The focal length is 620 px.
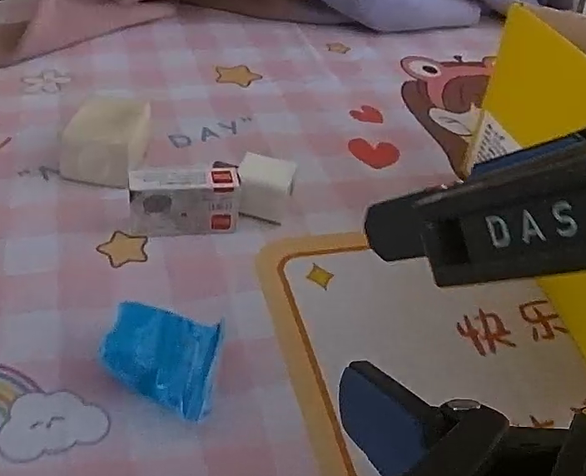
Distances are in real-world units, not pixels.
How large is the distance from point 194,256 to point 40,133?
0.474 feet

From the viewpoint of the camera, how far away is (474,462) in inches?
3.27

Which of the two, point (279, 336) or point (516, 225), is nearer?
point (516, 225)

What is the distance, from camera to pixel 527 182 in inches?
4.19

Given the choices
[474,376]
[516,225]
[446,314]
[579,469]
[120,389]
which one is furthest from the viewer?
[446,314]

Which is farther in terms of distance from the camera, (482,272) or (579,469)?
(482,272)

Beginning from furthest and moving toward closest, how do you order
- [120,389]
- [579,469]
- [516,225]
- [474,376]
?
[474,376]
[120,389]
[516,225]
[579,469]

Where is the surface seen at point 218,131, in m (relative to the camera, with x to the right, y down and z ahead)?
(-0.046, -0.068, 0.388)

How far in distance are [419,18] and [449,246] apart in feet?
1.563

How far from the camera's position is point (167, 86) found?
424mm

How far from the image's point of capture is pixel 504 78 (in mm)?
335

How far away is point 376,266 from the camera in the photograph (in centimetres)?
31.5

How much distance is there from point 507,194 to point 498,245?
0.010 metres

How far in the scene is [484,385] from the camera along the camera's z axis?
0.878 feet

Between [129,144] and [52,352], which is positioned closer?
[52,352]

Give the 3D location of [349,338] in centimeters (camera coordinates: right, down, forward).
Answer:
(2.6, 4.5, 27.7)

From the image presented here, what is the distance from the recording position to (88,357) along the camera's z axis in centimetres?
24.7

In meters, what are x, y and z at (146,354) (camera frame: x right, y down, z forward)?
(-0.055, 0.045, 0.230)

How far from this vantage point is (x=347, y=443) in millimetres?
237

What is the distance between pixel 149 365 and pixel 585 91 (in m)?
0.235

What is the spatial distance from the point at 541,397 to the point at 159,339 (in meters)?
0.175

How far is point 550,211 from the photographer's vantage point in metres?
0.104

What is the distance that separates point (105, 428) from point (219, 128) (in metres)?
0.221
